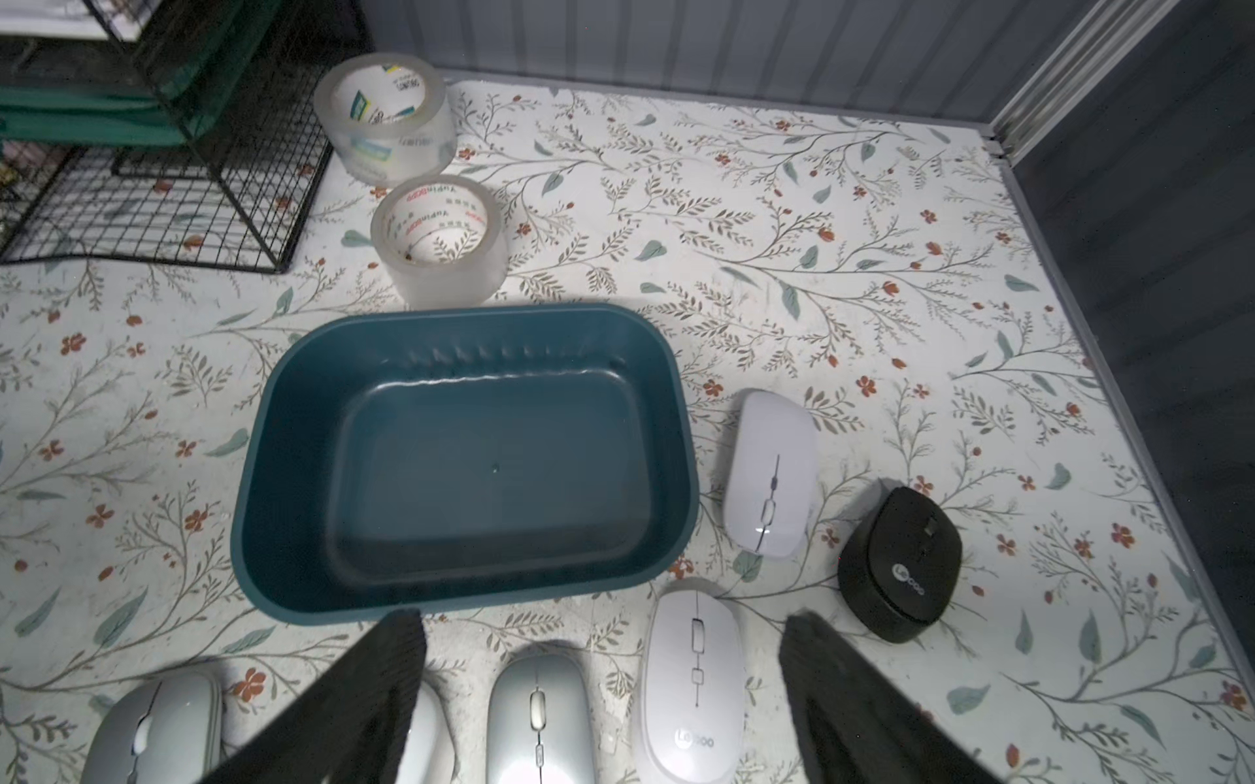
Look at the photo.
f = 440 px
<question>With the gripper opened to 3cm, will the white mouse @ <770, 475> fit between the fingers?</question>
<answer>no</answer>
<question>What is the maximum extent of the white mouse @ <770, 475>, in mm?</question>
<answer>roughly 110mm</answer>
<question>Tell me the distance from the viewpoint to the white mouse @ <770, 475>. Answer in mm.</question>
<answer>roughly 301mm</answer>
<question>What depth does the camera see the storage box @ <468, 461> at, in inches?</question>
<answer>roughly 12.1in</answer>
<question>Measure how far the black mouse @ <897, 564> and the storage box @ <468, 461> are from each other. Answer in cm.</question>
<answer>roughly 28.9cm</answer>
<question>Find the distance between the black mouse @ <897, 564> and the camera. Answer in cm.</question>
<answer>roughly 28.0cm</answer>
